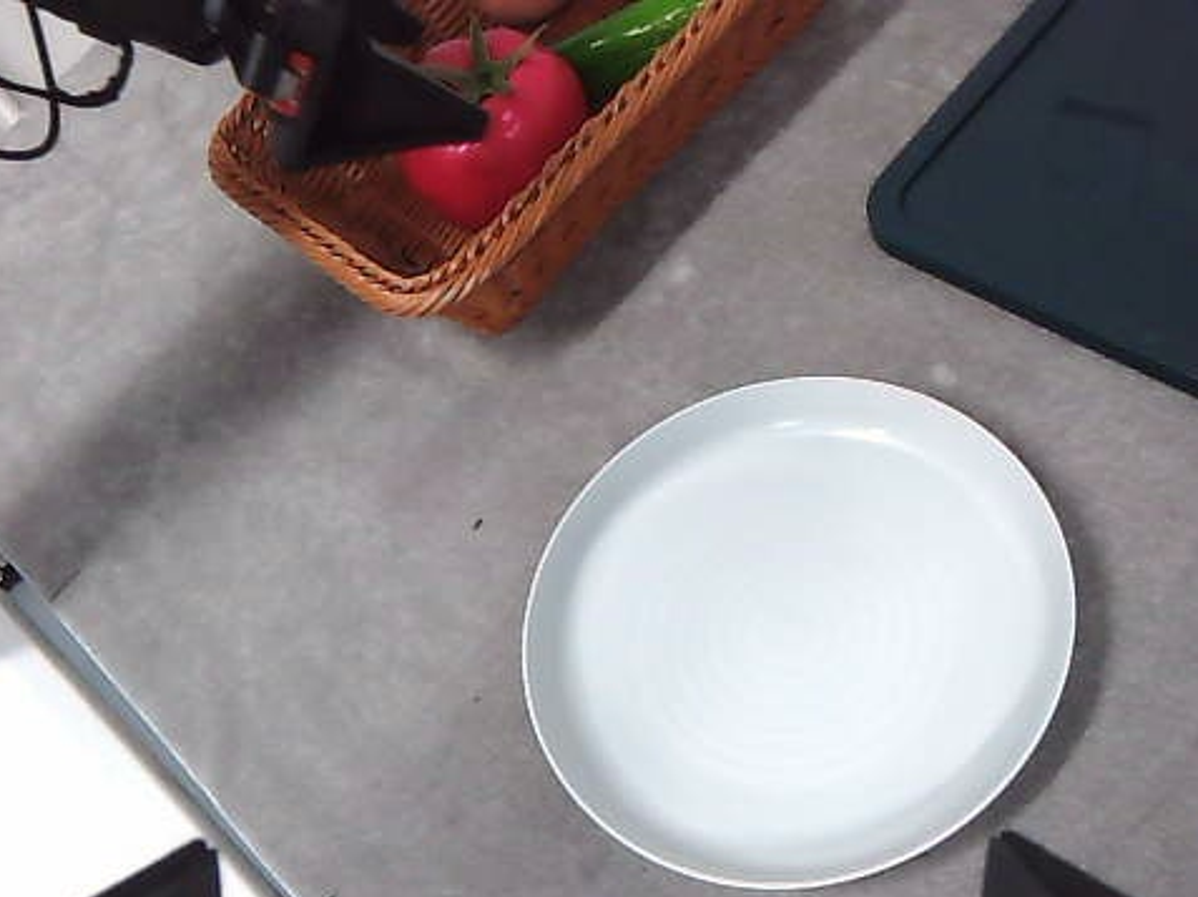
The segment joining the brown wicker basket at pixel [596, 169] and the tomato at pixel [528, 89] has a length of 0.050 m.
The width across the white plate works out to 0.183 m.
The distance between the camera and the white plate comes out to 0.389 m.
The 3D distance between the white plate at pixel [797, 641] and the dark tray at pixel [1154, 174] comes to 0.217 m.
